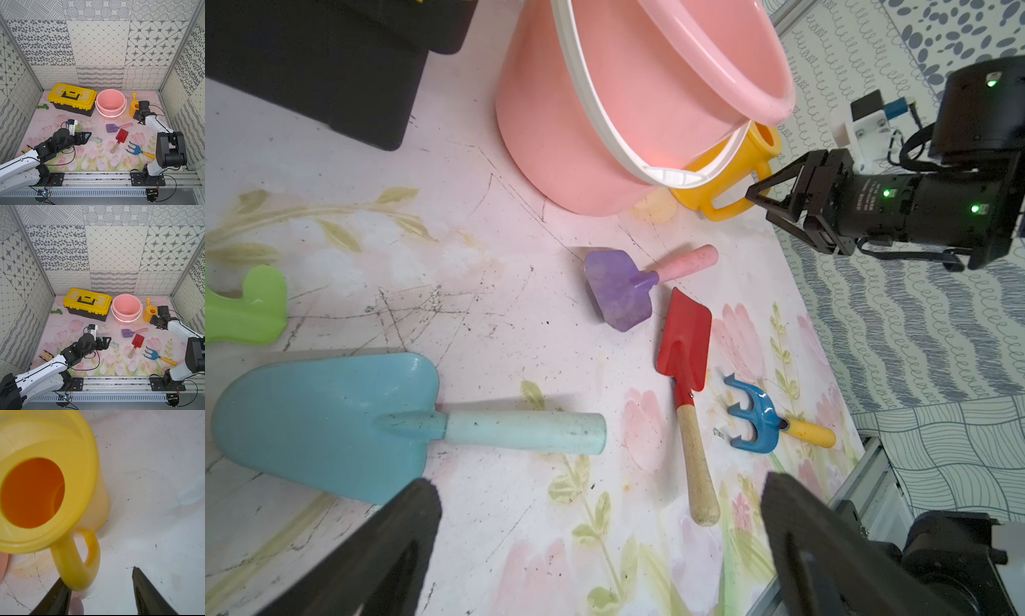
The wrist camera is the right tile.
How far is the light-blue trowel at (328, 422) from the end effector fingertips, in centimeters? Distance is 15.7 cm.
